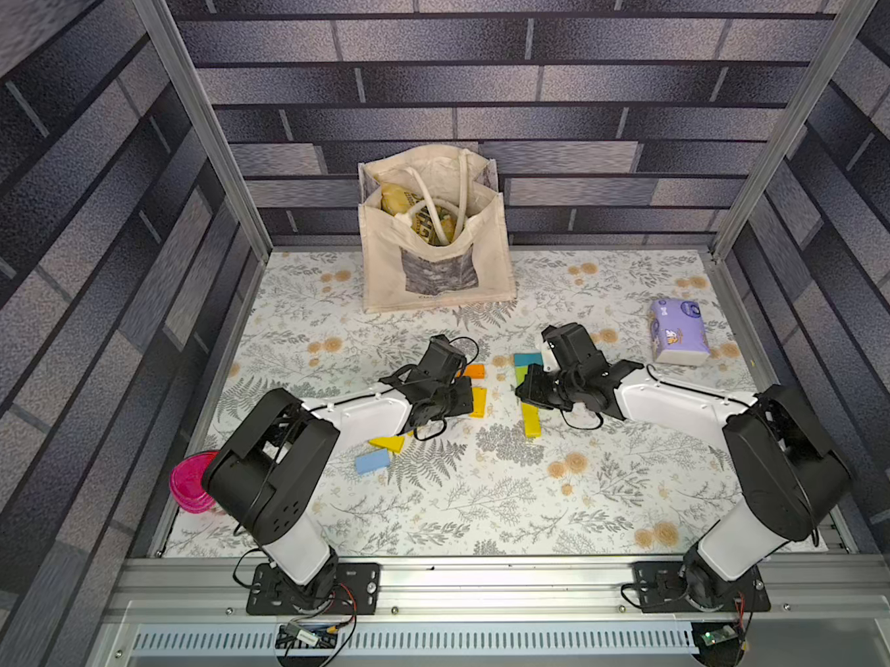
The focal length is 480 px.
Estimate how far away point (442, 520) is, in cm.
82.4
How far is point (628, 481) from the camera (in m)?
0.867
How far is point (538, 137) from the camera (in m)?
1.040
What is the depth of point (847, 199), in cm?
85.3
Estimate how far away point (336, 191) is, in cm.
113.6
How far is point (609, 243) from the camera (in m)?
1.276
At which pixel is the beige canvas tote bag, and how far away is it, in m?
(433, 219), 0.975 m
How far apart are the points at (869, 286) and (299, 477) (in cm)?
92.7
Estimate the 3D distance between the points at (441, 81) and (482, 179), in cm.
20.5
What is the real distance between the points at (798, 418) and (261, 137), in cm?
105.5
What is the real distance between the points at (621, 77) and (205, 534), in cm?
112.6
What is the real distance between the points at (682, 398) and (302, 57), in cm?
86.7
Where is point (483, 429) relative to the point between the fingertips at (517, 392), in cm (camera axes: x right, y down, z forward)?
-6.4, 7.4, 1.0
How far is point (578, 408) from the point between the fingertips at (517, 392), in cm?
14.0
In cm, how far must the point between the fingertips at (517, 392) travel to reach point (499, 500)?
19.4
